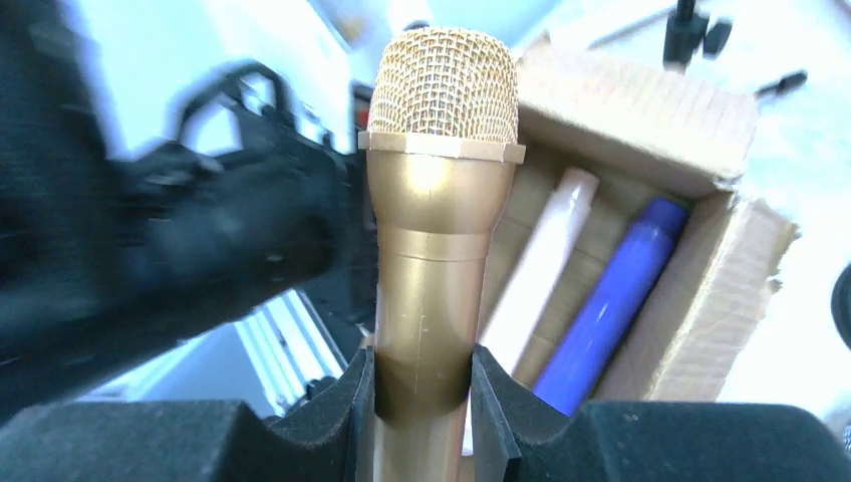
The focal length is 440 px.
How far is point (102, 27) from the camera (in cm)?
31.9
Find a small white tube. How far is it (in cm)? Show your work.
Pixel: (545, 256)
Opposite edges: (519, 258), (559, 278)
Apparent span = √((559 − 519)² + (278 − 258)²) = 45 px
Physical span ≈ 3.3 cm
Depth = focal length × physical span / apparent span = 440 × 3.3 / 45 = 32.3 cm
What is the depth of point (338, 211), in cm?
16.2
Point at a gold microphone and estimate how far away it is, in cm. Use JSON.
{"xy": [439, 140], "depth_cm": 9.7}
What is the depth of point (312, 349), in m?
0.489
